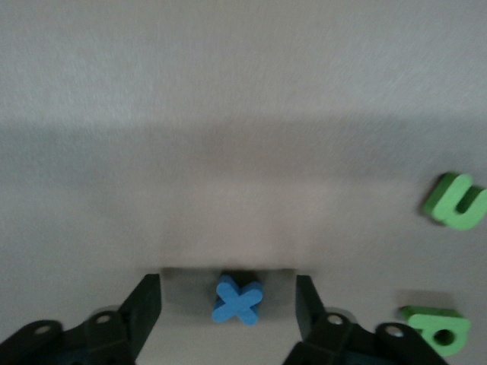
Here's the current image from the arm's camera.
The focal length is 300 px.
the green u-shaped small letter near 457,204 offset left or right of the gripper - right: 11.5 cm
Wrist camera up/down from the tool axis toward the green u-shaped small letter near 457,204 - up
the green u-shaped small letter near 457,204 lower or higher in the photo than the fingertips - higher
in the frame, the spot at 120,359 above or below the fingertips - below
